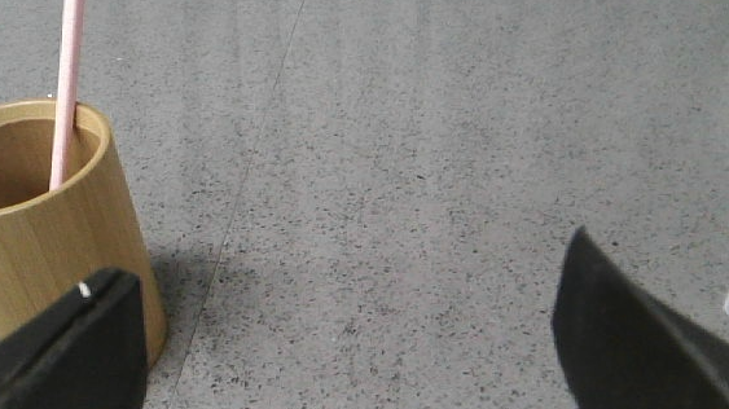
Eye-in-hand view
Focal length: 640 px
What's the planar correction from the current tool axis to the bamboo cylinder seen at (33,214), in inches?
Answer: Left 4.6 inches and down 1.6 inches.
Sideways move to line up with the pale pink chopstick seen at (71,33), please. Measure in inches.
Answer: Left 4.6 inches.
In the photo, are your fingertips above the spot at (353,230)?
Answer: No.
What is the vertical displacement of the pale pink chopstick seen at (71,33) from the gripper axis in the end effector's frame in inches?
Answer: Up 0.6 inches.
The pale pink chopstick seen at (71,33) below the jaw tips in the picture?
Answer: No.
